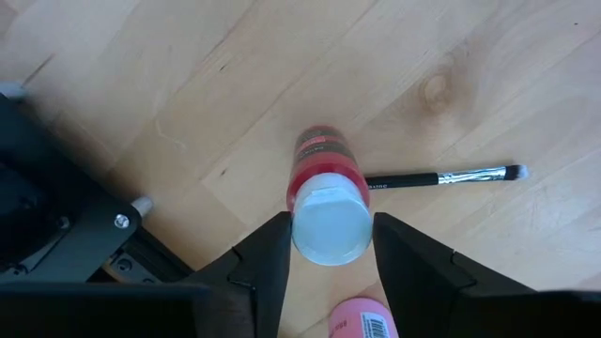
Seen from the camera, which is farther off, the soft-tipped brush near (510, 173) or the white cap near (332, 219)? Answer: The more distant is the soft-tipped brush.
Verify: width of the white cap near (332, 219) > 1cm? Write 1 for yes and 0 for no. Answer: 1
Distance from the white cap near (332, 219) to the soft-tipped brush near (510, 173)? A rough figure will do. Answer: Just about 15cm.
